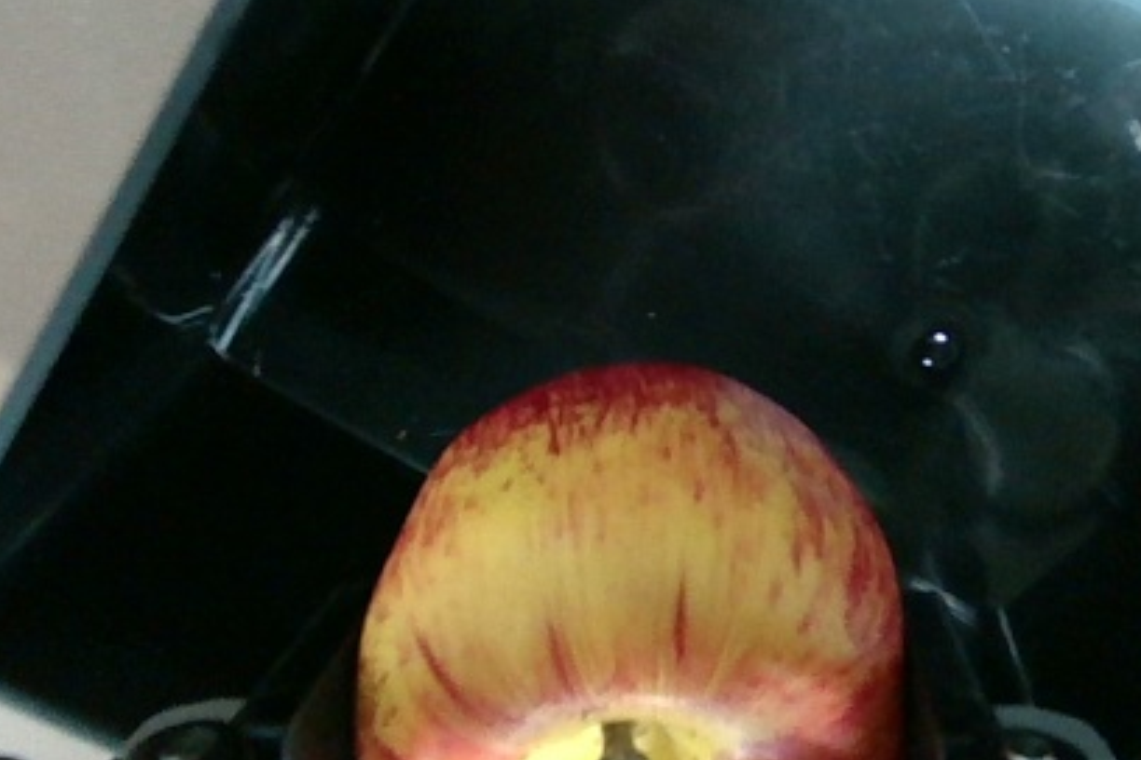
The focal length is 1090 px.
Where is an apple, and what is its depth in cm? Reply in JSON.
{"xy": [627, 652], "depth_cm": 12.1}
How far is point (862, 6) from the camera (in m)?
0.238
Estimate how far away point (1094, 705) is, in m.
0.324
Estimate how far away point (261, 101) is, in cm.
18.7
